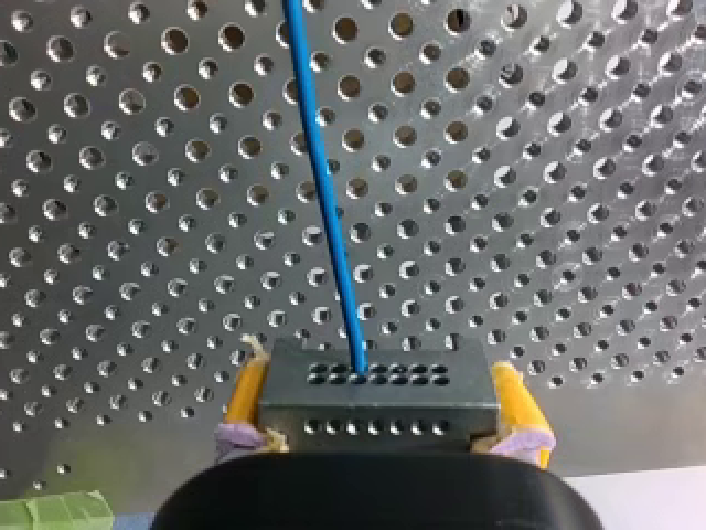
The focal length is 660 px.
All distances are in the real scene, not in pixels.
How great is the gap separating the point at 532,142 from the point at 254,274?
0.410ft

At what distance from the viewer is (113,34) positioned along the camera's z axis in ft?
0.77

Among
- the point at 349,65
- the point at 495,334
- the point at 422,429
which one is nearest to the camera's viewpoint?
the point at 422,429

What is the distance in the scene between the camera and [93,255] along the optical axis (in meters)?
0.28

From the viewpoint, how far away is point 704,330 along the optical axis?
0.30m

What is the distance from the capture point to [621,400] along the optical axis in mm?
323

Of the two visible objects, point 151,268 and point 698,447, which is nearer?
point 151,268

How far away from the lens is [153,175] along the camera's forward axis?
259mm

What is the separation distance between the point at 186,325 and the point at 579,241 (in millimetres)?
175

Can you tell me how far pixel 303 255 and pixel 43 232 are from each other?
10.4 cm

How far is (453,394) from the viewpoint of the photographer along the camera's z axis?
0.372 ft

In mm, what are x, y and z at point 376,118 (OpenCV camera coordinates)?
(9, -55, 252)

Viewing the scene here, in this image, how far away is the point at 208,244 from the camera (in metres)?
0.28

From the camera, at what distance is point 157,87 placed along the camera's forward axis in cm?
24.3

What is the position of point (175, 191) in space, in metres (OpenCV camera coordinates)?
(-0.069, -0.029, 0.263)

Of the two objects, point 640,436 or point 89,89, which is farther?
point 640,436

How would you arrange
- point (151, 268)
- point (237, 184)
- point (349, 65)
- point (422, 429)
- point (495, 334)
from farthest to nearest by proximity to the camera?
1. point (495, 334)
2. point (151, 268)
3. point (237, 184)
4. point (349, 65)
5. point (422, 429)

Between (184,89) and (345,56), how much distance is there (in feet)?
0.20

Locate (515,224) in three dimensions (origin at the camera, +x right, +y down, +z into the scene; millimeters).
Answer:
(67, -17, 274)

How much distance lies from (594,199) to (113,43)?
191 mm

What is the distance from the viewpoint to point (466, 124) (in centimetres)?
25.3

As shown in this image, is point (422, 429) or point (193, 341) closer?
point (422, 429)

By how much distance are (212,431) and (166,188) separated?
0.13 m
